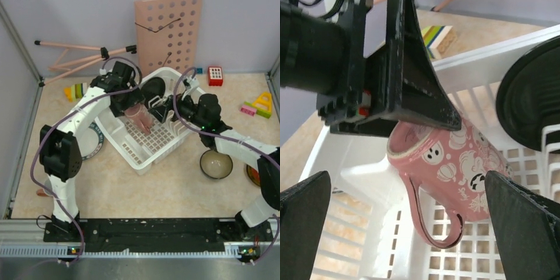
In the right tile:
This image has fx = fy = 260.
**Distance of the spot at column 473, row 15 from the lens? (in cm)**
60.1 cm.

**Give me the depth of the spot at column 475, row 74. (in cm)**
29.9 cm.

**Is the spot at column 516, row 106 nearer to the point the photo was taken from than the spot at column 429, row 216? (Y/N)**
Y.

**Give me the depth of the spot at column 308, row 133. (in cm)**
63.2 cm.

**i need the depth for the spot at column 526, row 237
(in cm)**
9.7 cm.

